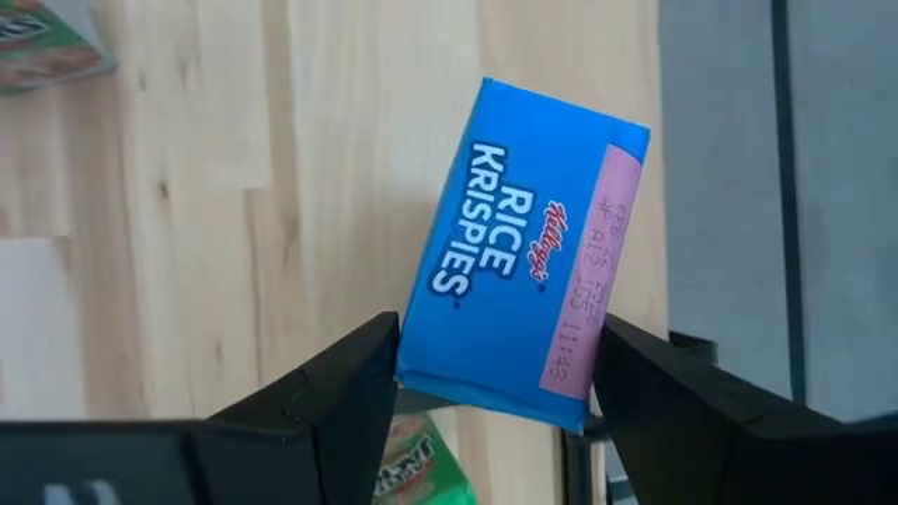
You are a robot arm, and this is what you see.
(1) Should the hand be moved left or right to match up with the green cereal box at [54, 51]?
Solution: Left
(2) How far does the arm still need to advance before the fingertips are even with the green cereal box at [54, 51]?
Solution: Approx. 19.5 cm
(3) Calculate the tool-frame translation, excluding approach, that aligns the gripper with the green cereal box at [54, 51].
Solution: 24.7 cm left / 7.6 cm up
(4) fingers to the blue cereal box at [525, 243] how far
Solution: Approx. 2.4 cm
